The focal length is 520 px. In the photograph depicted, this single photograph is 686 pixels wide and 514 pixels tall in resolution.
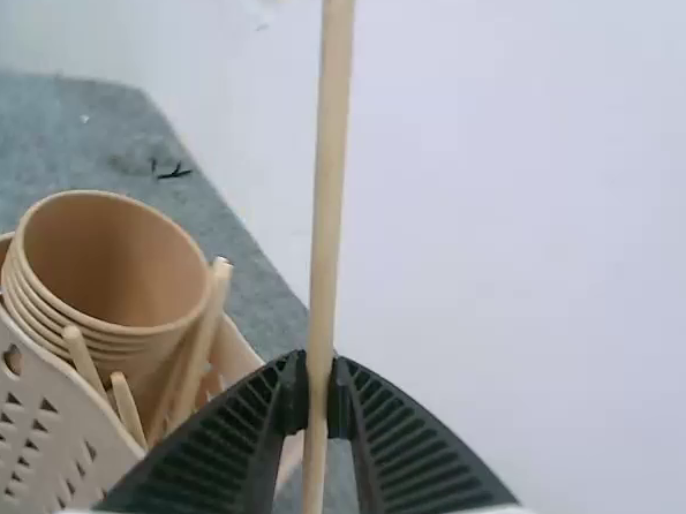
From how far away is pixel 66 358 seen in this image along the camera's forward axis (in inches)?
7.91

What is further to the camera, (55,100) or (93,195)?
(55,100)

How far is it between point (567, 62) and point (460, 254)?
0.17 metres

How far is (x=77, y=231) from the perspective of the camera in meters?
0.24

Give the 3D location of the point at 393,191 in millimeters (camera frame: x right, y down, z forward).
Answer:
(47, -60, 476)

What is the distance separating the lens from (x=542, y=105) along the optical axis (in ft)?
1.29

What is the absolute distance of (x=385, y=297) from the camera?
19.40 inches

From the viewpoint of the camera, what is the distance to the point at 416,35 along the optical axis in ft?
1.47

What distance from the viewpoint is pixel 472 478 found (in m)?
0.08

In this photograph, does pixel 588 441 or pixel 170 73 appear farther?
pixel 170 73

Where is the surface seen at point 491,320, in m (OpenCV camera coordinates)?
(0.125, 0.054, 0.432)

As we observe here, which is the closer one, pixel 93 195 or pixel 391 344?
pixel 93 195

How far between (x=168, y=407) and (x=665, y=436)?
1.105 ft

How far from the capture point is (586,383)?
1.287ft

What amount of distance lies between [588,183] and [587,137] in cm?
3.3

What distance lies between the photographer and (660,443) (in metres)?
0.37

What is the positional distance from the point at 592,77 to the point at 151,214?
1.033 ft

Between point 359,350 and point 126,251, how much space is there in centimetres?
30.2

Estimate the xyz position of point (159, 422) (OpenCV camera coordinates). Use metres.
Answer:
(-0.088, 0.079, 0.251)

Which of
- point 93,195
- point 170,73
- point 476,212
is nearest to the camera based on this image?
point 93,195

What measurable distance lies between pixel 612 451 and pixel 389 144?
309 mm

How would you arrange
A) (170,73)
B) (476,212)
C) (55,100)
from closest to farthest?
(476,212), (55,100), (170,73)

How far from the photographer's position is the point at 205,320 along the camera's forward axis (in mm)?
240
